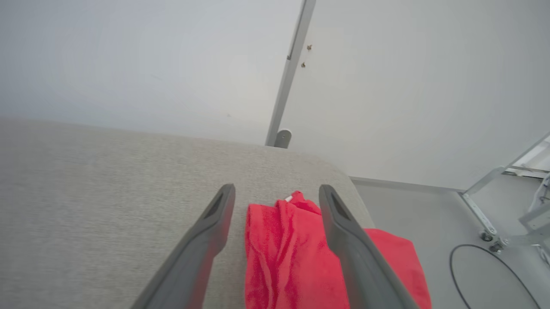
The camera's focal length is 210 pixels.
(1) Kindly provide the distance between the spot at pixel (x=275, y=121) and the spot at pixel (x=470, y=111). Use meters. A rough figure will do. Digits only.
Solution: 0.59
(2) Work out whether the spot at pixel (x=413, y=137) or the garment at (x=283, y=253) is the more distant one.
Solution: spot at pixel (x=413, y=137)
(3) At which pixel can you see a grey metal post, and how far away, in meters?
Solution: (x=288, y=73), 0.43 metres
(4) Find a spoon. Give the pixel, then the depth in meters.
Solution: No spoon in view.
